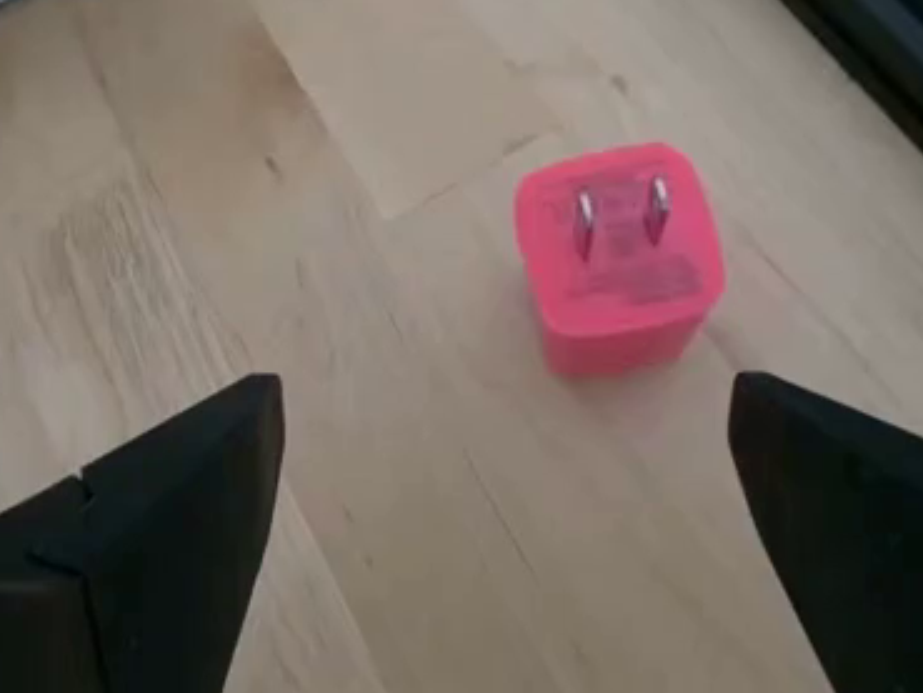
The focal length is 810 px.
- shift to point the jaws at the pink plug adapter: 2.4 centimetres to the right, 1.3 centimetres up.
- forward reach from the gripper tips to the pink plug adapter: 4.4 centimetres.
